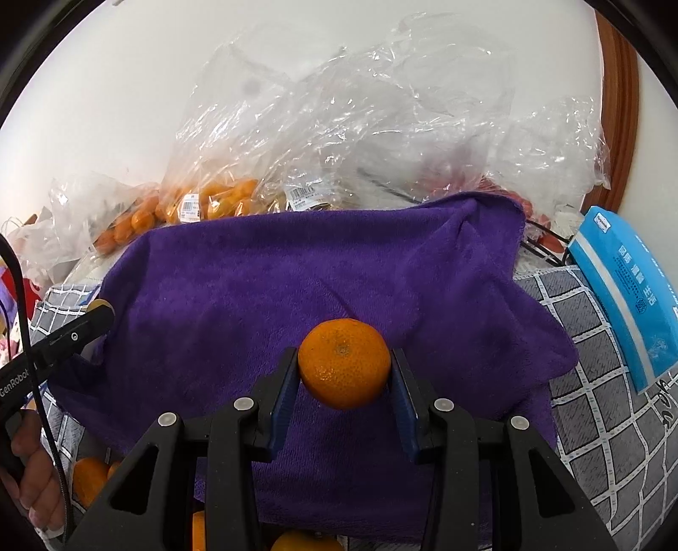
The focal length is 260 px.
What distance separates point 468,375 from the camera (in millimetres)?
121

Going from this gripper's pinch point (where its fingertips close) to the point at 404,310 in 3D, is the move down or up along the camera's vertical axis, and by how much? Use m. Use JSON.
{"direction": "up", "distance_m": 0.023}

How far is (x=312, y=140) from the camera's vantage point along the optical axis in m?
0.223

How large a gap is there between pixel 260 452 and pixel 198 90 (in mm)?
337

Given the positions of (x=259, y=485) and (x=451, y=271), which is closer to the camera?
(x=259, y=485)

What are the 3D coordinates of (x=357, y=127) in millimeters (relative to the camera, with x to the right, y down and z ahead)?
(12, -140, 196)

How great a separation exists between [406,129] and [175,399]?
10.10 inches

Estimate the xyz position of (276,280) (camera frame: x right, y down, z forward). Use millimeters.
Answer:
(-52, -6, 199)

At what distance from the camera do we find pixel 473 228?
0.174 metres

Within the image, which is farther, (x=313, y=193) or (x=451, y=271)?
(x=313, y=193)

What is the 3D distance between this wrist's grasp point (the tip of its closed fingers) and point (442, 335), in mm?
61

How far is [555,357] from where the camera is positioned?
0.313 feet

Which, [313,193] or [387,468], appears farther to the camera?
[313,193]

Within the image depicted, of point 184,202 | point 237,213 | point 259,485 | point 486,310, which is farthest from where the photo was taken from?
point 184,202

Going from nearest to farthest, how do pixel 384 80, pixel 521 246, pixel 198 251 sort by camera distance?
pixel 384 80 < pixel 521 246 < pixel 198 251

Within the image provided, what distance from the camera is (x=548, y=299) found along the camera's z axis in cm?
15.9

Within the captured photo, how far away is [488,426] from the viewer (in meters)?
0.067

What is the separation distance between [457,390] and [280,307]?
4.97 inches

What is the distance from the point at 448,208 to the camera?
197 millimetres

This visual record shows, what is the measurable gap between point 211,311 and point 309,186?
0.468 ft

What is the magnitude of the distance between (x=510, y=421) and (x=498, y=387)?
44mm

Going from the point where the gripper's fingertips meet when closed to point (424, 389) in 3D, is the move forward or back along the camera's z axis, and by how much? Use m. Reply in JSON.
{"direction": "back", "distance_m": 0.044}

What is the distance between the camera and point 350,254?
0.207m

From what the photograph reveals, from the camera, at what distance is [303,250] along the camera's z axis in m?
0.215

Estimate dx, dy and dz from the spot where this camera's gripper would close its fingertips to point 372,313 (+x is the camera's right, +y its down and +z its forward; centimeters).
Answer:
(1.7, -2.1, 3.7)

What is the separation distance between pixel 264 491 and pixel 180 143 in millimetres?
367

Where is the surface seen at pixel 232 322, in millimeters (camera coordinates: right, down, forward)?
(-80, 24, 172)
